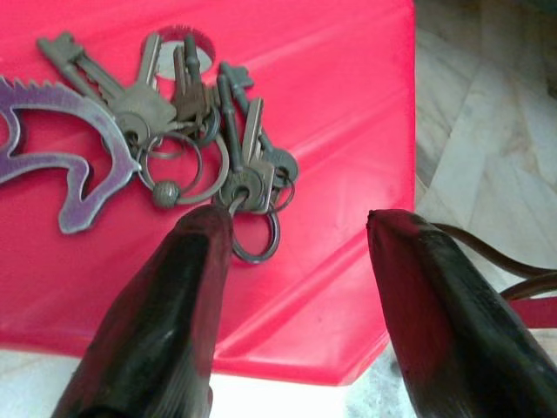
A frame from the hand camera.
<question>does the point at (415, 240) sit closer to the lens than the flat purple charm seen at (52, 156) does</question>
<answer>Yes.</answer>
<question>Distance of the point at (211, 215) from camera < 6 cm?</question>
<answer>No.</answer>
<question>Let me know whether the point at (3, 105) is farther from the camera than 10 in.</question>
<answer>No.</answer>
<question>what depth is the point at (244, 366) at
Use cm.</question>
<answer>13.0</answer>
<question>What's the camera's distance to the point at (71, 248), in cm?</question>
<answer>11.9</answer>
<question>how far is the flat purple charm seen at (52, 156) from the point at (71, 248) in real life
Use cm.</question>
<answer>3.2</answer>
